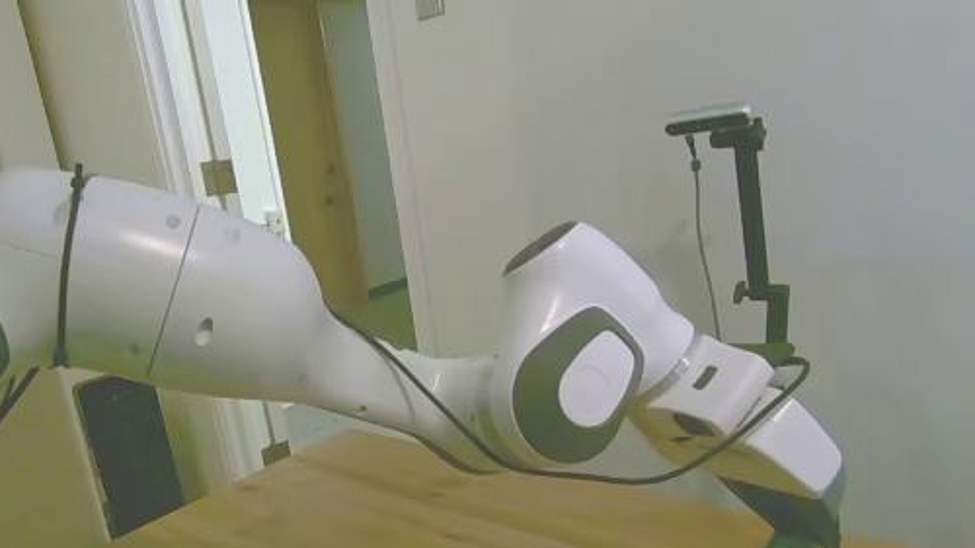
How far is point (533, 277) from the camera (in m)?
0.536
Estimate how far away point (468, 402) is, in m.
0.553
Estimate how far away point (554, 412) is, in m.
0.492
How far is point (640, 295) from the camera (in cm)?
55.0
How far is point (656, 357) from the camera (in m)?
0.554
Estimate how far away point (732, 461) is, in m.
0.587
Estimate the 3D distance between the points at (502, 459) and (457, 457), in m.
0.059
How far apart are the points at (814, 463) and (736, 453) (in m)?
0.060
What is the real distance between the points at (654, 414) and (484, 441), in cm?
12.8
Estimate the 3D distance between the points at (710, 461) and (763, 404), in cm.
10.7
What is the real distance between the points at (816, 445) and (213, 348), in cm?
39.6
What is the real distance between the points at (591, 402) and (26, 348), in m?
0.327
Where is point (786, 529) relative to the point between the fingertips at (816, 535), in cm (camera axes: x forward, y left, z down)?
1.5, 1.8, -0.1
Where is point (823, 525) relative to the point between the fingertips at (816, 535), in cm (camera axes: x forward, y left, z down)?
-3.6, 1.1, -1.7
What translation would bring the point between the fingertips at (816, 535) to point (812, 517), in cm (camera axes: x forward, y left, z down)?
-4.3, 2.3, -2.4
